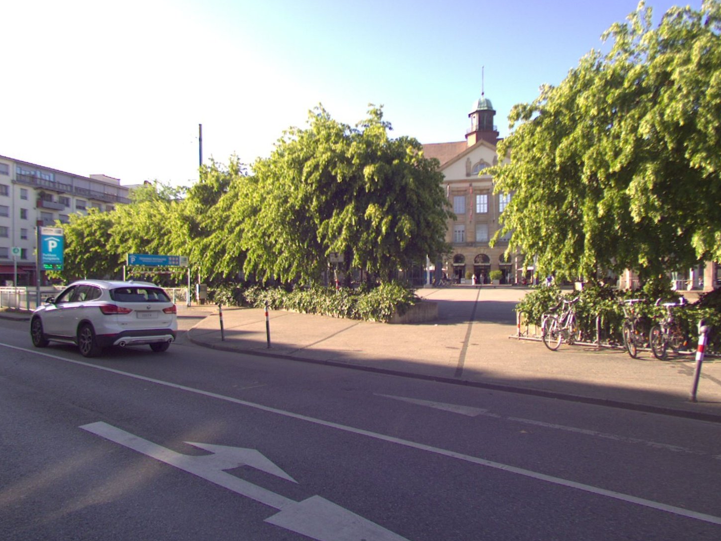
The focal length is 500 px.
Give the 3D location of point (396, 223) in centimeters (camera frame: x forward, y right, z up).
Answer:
(1694, 120, 156)

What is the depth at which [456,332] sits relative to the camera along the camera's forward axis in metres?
15.6

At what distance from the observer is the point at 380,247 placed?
1638 cm

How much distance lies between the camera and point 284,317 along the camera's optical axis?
2252 cm

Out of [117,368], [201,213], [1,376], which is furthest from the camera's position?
[201,213]

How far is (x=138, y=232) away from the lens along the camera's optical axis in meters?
37.1

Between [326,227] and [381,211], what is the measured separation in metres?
3.11

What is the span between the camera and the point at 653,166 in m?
10.1

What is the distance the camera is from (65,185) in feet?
250

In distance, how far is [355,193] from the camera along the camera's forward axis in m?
17.4

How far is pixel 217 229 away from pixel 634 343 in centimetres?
2095

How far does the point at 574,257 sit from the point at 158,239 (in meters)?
31.4

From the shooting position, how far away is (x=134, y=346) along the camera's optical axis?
9.09 meters

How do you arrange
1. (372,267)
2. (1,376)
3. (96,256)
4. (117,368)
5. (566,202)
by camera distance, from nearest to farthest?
(1,376), (117,368), (566,202), (372,267), (96,256)

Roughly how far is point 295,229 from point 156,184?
50.3m

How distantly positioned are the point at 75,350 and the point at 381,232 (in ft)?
32.4

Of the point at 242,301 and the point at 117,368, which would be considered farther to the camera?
the point at 242,301

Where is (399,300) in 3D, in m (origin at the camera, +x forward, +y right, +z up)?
(16.85, 1.30, -1.00)

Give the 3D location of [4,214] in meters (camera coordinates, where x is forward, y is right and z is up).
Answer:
(66.29, -49.15, 7.57)

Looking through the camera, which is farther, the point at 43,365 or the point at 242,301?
the point at 242,301

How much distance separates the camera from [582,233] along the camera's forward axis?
1106 centimetres

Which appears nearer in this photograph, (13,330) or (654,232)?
(654,232)

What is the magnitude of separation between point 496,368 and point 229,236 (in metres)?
19.1
